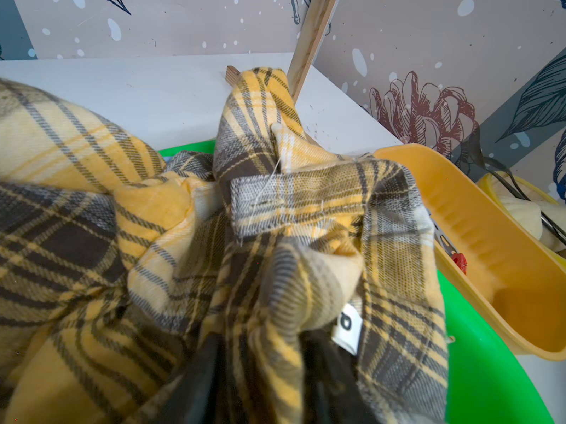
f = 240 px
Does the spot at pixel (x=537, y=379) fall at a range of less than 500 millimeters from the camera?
yes
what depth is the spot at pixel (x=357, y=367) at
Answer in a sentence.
It's about 81 millimeters away.
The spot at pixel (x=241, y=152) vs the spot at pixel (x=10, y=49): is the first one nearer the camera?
yes
